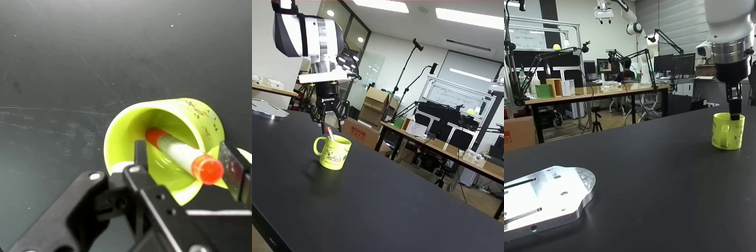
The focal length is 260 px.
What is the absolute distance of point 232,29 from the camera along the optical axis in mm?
245

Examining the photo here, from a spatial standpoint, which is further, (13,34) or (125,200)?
(13,34)

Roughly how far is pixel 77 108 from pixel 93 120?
0.096 ft

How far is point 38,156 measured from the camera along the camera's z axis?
0.402 meters

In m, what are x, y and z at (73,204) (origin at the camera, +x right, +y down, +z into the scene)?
(-0.020, 0.030, 0.098)

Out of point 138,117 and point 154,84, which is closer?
point 138,117

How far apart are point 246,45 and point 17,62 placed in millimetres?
317

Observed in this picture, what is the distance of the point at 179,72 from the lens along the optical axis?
27.7 cm

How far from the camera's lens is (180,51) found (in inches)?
10.74

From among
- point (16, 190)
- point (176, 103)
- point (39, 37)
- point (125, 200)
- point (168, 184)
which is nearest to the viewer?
point (125, 200)

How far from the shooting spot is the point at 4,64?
408mm

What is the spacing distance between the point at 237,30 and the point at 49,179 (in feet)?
1.059

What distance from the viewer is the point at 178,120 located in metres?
0.273

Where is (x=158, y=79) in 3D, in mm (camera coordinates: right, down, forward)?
(37, -53, 290)

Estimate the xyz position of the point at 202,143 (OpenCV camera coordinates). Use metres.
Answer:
(0.055, 0.013, 0.182)

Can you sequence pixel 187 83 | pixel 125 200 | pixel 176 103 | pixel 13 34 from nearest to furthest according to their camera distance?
pixel 125 200
pixel 176 103
pixel 187 83
pixel 13 34

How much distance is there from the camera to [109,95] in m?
0.324

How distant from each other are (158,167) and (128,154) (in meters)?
0.041

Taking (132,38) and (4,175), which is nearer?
(132,38)

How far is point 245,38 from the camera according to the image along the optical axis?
241mm

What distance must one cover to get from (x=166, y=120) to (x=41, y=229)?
210mm

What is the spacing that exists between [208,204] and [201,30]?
187 millimetres

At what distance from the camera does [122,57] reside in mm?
308
